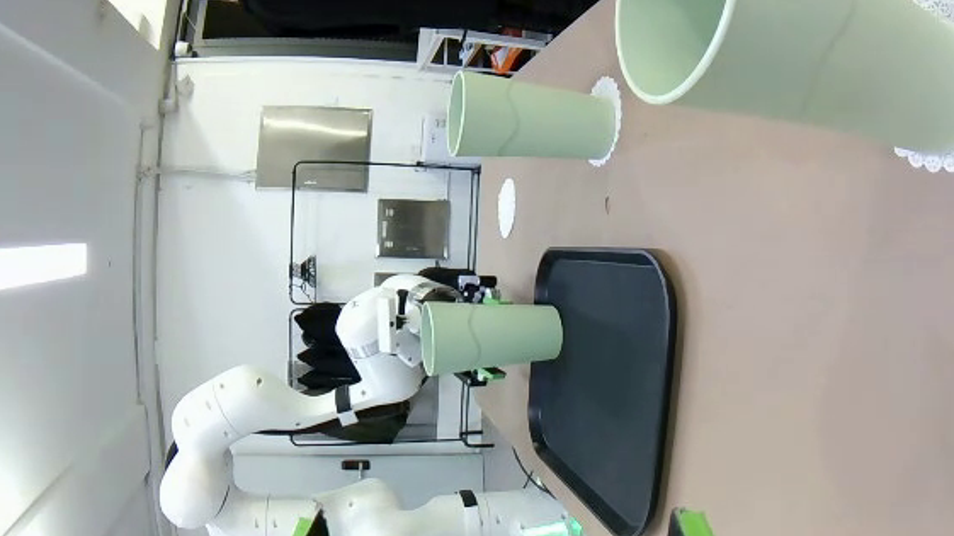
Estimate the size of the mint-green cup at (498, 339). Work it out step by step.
Actual size ≈ 16.5 cm
Edges: (422, 339), (562, 339)
Size in pixels = 562 - 422 = 140 px
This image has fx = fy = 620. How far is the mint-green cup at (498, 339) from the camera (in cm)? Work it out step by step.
Distance from the camera = focal length · actual size / size in pixels = 620 · 16.5 / 140 = 73.1 cm
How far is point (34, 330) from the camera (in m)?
2.255
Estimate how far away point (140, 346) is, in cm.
369.8
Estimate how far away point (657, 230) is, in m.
0.513
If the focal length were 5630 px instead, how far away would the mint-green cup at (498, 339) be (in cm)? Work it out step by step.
Distance from the camera = focal length · actual size / size in pixels = 5630 · 16.5 / 140 = 663.5 cm
